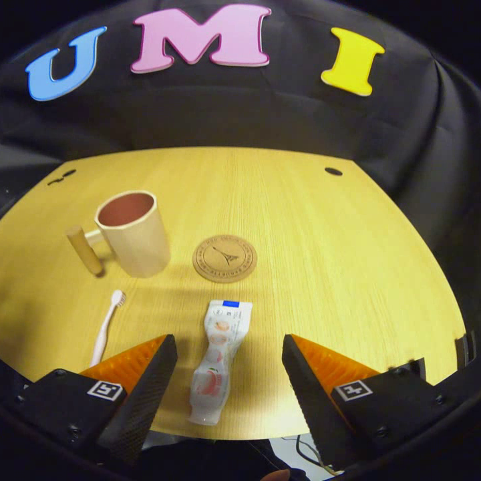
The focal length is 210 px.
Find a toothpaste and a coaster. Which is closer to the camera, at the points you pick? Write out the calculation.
Toothpaste: at (220, 361), depth ≈ 17.3 cm
Coaster: at (224, 258), depth ≈ 31.1 cm
Compare the depths: 17.3 < 31.1
Closer to the camera: toothpaste
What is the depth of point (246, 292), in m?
0.27
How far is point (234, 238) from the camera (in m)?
0.34
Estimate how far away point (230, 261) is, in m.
0.31
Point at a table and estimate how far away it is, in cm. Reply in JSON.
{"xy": [321, 267], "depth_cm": 29.7}
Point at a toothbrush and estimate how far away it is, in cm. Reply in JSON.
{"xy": [105, 327], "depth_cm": 21.8}
